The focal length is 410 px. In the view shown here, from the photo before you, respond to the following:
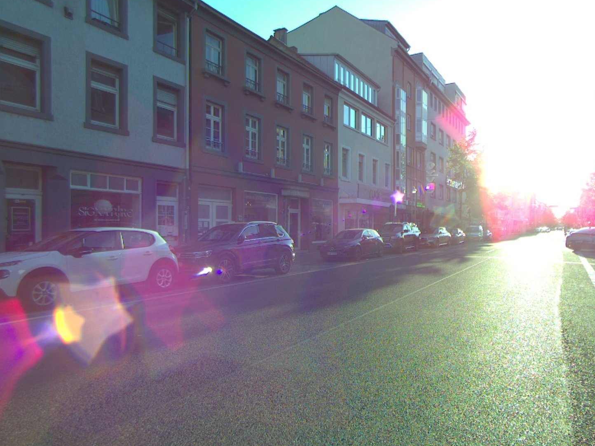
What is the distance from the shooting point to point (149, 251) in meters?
9.42

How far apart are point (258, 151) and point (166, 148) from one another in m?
5.31

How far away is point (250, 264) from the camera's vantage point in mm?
11944

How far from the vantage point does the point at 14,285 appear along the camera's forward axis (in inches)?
288

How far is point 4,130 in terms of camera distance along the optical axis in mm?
10926

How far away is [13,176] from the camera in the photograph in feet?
38.2

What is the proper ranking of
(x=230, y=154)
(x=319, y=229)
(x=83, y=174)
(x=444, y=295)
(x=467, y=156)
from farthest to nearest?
(x=467, y=156)
(x=319, y=229)
(x=230, y=154)
(x=83, y=174)
(x=444, y=295)

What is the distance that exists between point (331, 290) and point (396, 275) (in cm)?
305

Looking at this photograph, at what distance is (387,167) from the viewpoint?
33.2 metres

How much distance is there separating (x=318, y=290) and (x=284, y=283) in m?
1.66

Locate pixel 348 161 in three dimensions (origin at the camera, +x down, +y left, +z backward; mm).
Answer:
(-4006, -3504, -27224)

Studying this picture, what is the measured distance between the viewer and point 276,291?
8.92 metres

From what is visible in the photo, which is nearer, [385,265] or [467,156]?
[385,265]

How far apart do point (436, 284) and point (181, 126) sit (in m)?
10.9

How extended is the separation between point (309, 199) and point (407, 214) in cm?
1726

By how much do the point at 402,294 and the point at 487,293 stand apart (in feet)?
6.66

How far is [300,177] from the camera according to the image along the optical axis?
73.5 feet

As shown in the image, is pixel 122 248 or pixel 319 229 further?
pixel 319 229

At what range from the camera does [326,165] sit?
82.7 feet

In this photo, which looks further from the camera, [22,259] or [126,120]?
[126,120]

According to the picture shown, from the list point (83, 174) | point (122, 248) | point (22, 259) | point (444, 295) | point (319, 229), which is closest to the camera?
point (22, 259)

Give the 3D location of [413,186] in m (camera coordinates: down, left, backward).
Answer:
(-3.36, -11.20, -38.69)

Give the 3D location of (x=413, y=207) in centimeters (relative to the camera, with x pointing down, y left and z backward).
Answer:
(-122, -952, -3287)
